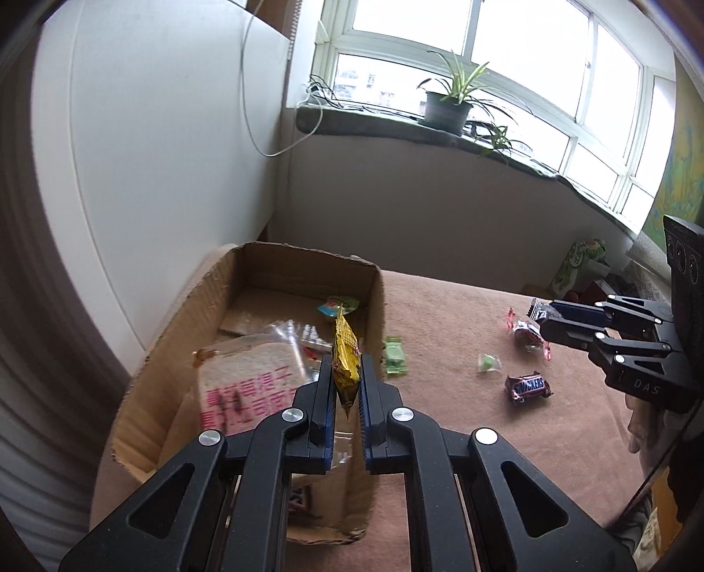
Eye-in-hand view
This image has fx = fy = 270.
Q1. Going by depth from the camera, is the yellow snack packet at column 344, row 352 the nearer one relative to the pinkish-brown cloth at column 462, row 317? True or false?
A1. true

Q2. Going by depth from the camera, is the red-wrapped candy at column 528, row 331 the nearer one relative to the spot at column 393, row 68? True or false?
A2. true

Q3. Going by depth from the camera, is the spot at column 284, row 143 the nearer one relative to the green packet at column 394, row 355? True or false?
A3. false

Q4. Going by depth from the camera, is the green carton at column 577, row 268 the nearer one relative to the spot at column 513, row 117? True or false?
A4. true

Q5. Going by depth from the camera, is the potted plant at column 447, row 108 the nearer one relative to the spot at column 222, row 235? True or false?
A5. false

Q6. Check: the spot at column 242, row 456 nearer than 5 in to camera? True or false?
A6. true

